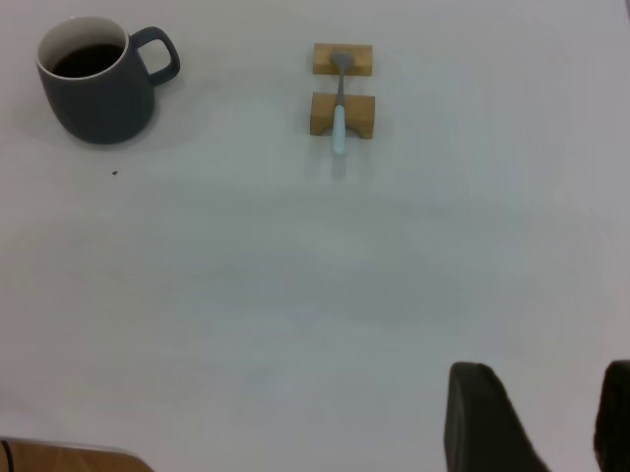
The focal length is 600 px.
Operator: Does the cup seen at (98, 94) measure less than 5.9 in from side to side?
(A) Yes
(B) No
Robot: A
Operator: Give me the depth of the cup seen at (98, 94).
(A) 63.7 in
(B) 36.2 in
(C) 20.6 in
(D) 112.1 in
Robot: C
